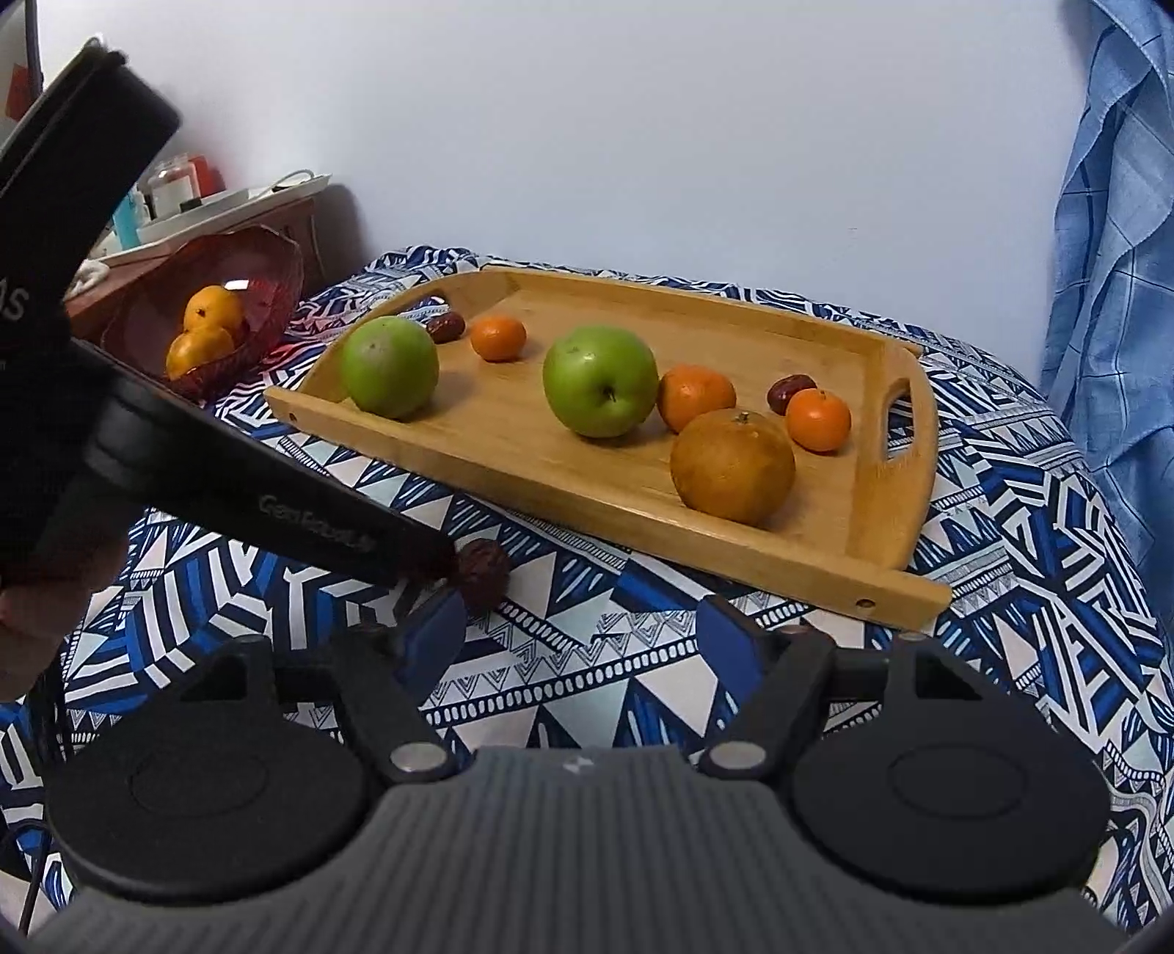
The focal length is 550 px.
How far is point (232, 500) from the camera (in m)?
0.10
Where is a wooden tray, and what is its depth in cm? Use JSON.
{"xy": [515, 439], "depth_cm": 28.3}
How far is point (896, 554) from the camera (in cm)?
18.4
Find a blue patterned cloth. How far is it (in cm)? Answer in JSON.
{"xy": [585, 654], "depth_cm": 19.2}
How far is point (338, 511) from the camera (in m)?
0.12
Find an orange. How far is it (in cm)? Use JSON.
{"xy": [690, 392], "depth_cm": 26.0}
